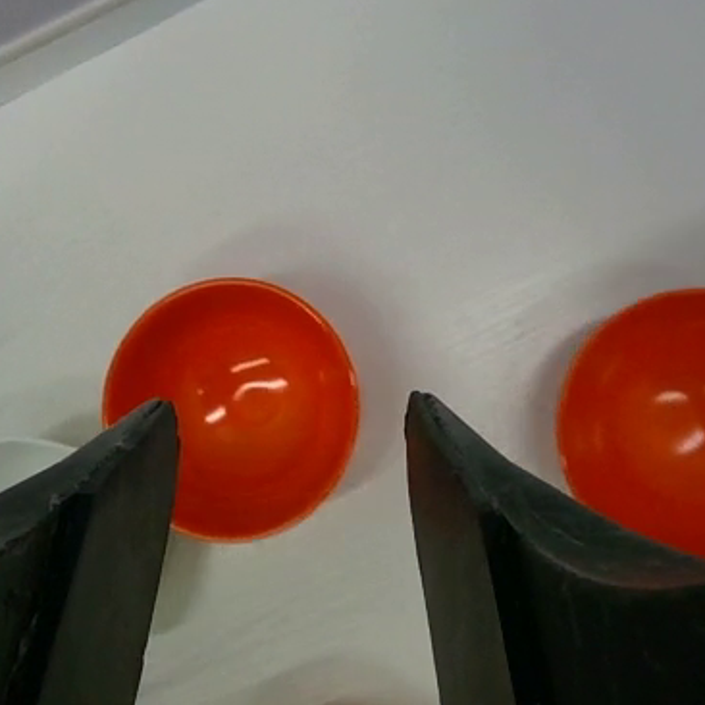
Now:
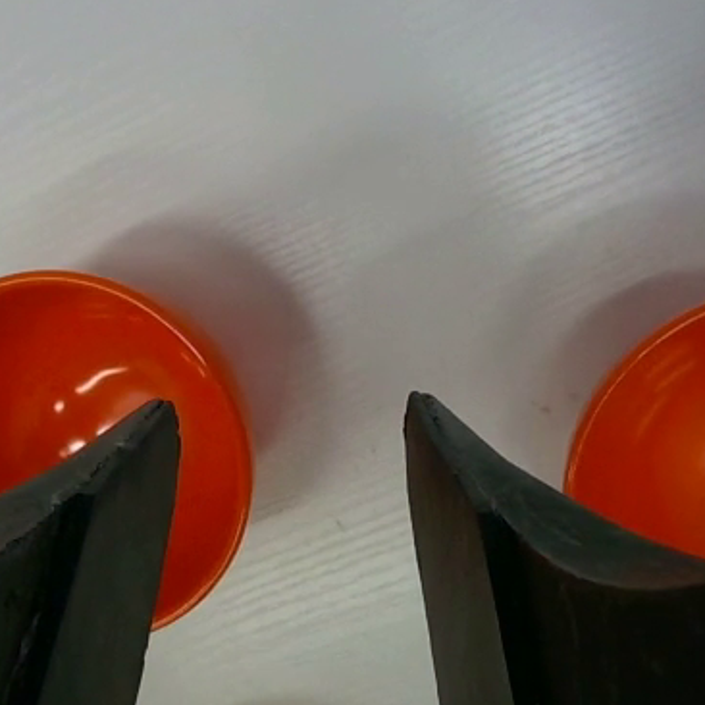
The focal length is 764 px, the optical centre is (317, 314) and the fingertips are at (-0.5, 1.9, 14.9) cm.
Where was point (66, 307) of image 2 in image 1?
[238, 306]
